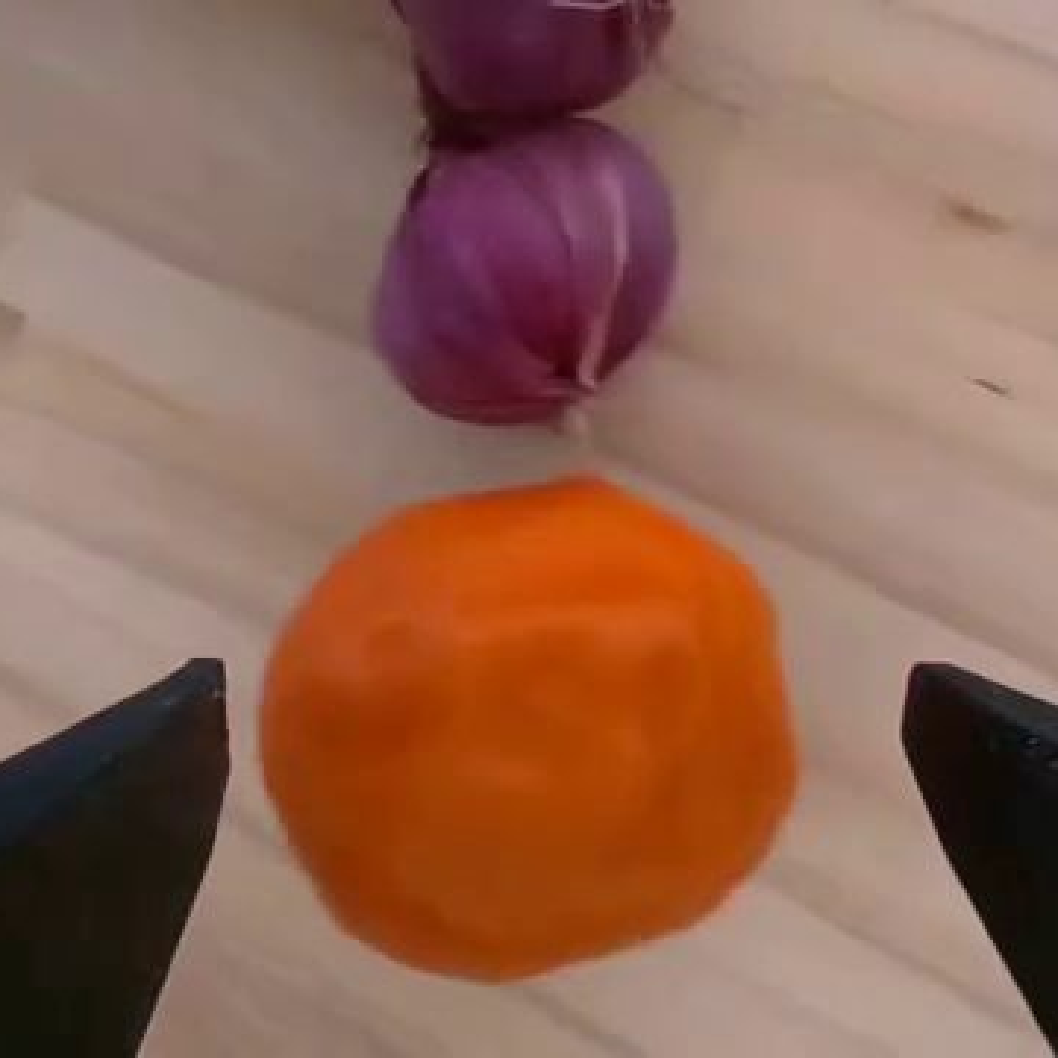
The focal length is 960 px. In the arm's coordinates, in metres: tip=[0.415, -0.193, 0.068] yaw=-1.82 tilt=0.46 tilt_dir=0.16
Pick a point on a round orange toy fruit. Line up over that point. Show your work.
Round orange toy fruit: at (530, 721)
Spot straight below the gripper: (583, 697)
Error right in the image ≈ -0.005 m
Error up in the image ≈ -0.003 m
Image right, in the arm's axes = (cos(yaw), sin(yaw)) = (cos(-1.82), sin(-1.82)) = (-0.247, -0.969)
Image up, in the arm's axes = (-sin(yaw), cos(yaw)) = (0.969, -0.247)
Move = error right × image right + error up × image up = -0.005 × (-0.247, -0.969) + (-0.003) × (0.969, -0.247) = (-0.002, 0.006) m
Goal = tip + move = (0.415, -0.193) + (-0.002, 0.006) = (0.413, -0.187) m
Length of the move = √((-0.002)² + 0.006²) = 0.006 m
Lined up to begin with (within 0.02 m)? 0.006 < 0.02, so yes
